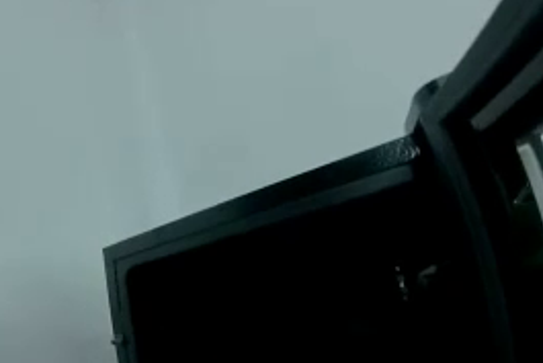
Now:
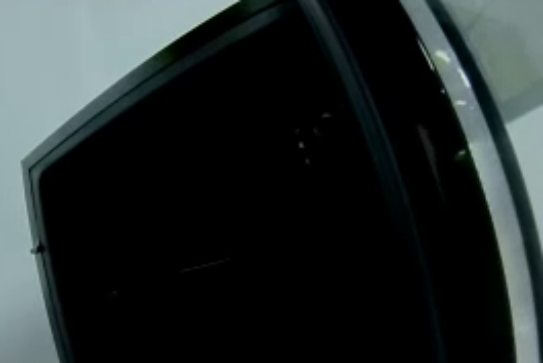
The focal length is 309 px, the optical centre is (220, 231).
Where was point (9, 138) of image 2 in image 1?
[67, 189]
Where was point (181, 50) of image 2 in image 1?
[300, 188]
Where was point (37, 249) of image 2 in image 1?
[120, 341]
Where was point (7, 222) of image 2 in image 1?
[61, 275]
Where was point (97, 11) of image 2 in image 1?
[160, 67]
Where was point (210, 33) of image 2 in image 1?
[332, 179]
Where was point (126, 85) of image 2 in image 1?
[236, 208]
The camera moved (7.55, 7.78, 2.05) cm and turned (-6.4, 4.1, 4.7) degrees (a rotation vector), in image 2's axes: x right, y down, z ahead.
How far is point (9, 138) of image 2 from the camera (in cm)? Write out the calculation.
Match in image 1: (67, 189)
Lens distortion: too large to triangulate
Estimated depth ≈ 65.3 cm
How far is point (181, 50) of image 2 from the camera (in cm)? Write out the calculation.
Match in image 1: (300, 188)
Lens distortion: too large to triangulate
Estimated depth ≈ 22.8 cm
